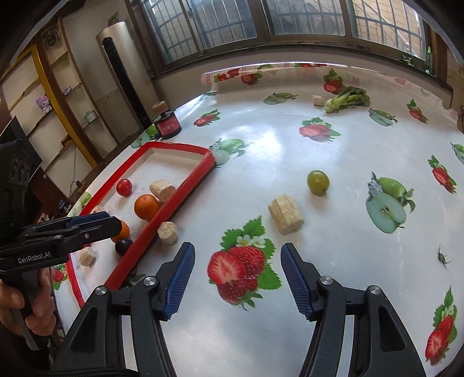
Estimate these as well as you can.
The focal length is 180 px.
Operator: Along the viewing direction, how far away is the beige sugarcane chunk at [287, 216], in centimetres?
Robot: 16.2 centimetres
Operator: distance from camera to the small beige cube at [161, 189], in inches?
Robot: 8.9 inches
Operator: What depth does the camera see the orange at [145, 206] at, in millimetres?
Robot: 216 millimetres
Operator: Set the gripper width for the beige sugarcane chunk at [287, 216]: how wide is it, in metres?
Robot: 0.027 metres
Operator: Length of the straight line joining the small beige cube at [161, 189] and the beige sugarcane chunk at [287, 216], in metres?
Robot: 0.165 metres
